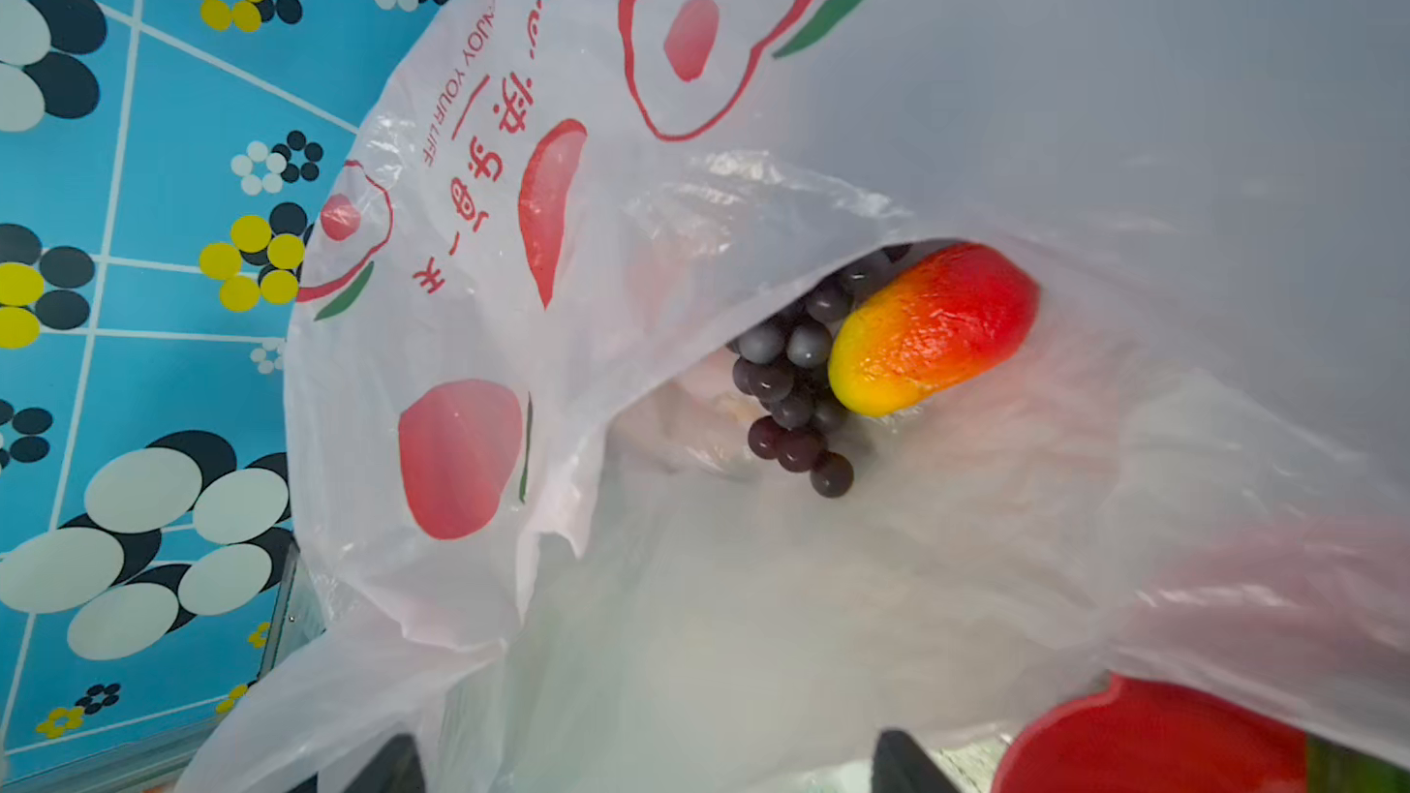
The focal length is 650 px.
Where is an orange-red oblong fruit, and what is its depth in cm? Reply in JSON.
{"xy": [943, 322], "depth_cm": 22.6}
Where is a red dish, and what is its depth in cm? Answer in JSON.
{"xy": [1149, 790], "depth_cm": 21.0}
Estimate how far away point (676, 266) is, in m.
0.167
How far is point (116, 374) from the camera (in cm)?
48.0
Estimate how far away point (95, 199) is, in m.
0.426
